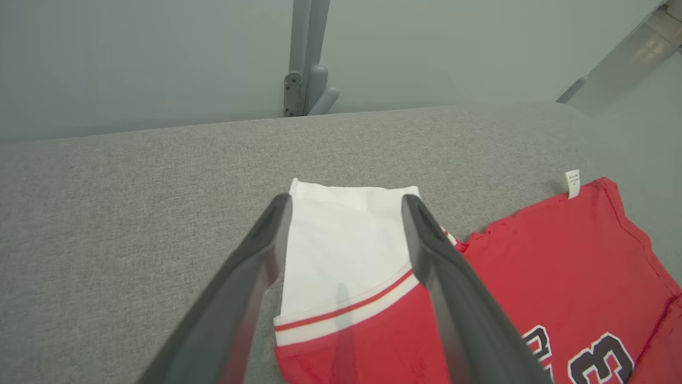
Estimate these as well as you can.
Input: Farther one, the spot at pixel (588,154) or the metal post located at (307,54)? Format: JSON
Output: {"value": "metal post located at (307,54)"}
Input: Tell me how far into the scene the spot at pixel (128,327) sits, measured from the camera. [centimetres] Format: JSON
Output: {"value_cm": 17.0}
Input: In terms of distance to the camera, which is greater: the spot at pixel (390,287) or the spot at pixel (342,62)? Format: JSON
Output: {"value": "spot at pixel (342,62)"}
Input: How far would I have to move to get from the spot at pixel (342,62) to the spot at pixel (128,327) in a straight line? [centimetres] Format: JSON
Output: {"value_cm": 57.5}
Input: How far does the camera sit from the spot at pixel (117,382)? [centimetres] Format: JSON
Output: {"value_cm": 15.4}
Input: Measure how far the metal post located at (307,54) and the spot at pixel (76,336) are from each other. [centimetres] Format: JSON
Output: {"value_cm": 54.0}
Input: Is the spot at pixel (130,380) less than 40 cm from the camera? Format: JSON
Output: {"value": true}
